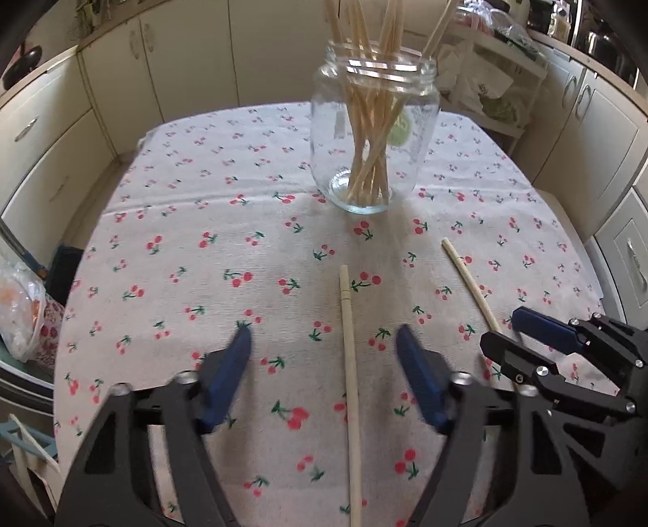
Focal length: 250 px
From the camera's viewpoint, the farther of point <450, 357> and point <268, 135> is point <268, 135>.
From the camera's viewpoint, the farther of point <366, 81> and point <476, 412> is point <366, 81>.
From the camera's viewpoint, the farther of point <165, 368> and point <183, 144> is point <183, 144>.
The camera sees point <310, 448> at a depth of 9.9cm.
